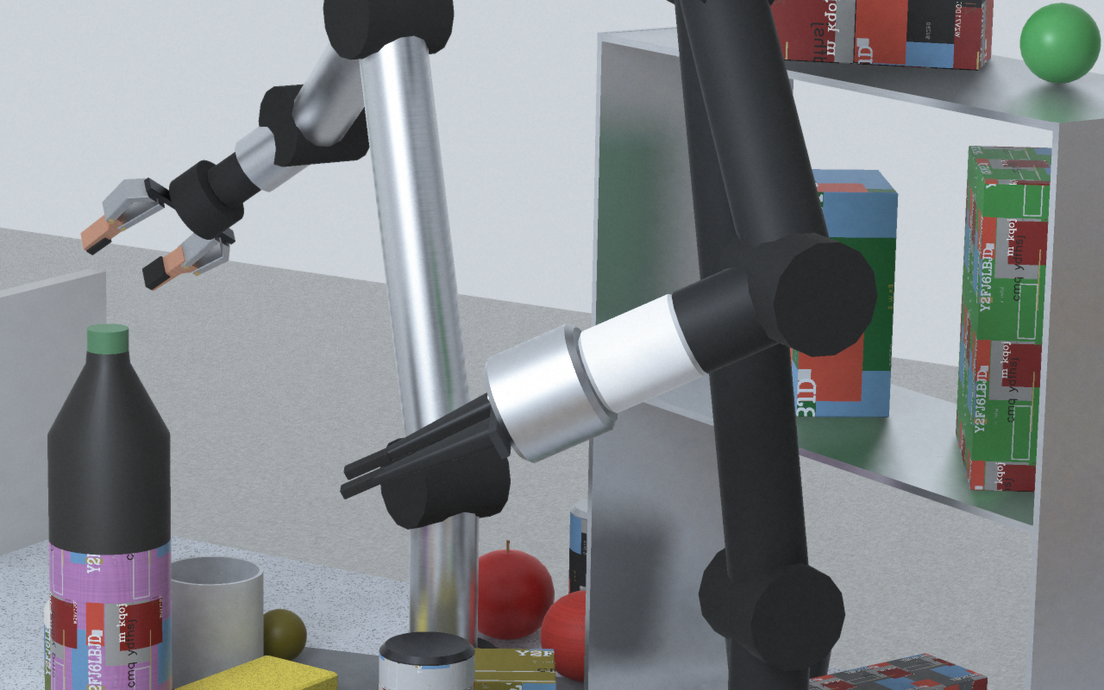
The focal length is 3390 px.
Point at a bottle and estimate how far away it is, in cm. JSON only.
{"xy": [109, 528], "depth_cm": 241.4}
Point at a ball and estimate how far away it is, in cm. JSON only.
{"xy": [1060, 43], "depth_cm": 221.7}
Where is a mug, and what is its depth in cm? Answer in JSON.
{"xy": [215, 616], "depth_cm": 259.4}
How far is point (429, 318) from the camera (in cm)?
255.3
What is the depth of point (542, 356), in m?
2.054
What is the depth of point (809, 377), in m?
2.402
